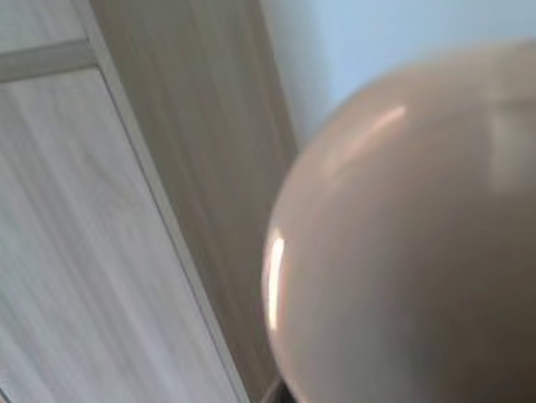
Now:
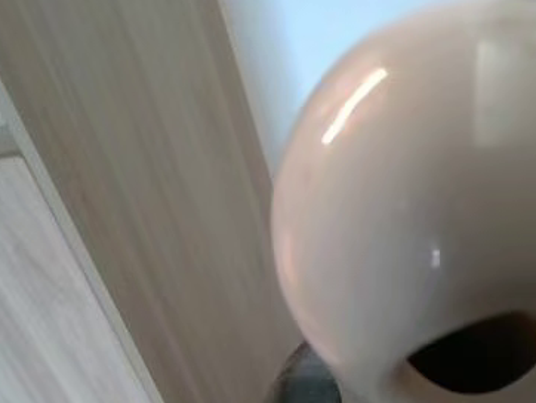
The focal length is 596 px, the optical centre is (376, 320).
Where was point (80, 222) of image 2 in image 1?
[146, 131]
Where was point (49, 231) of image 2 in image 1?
[117, 140]
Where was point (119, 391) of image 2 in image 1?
[169, 296]
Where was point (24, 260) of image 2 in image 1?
[91, 168]
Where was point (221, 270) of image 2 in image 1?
[253, 196]
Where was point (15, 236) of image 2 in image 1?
[85, 145]
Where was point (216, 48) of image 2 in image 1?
out of view
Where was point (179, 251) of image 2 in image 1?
[221, 172]
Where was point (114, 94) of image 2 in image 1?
[169, 20]
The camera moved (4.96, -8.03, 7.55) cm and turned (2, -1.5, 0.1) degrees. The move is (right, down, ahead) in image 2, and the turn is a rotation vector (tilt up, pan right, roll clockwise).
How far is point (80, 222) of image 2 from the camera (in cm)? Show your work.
In image 1: (146, 131)
Lens distortion: small
Corrected for the turn = (146, 131) rotated by (-2, 1.5, -0.1) degrees = (166, 156)
Shift in x = 166 − 80 = 86 px
Pixels from centre = 166 − 376 = -210 px
Depth = (focal length × move right − pixels from centre × move ahead) ÷ shift = (596 × 4.96 − (-210) × 7.55) ÷ 86 = (2956.16 − (-1585.5)) ÷ 86 = 4541.66 ÷ 86 = 52.8 cm
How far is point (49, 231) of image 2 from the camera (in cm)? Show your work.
In image 1: (117, 140)
Lens distortion: small
Corrected for the turn = (117, 140) rotated by (-2, 1.5, -0.1) degrees = (137, 165)
Shift in x = 137 − 49 = 88 px
Pixels from centre = 137 − 376 = -239 px
Depth = (focal length × move right − pixels from centre × move ahead) ÷ shift = (596 × 4.96 − (-239) × 7.55) ÷ 88 = (2956.16 − (-1804.45)) ÷ 88 = 4760.61 ÷ 88 = 54.1 cm
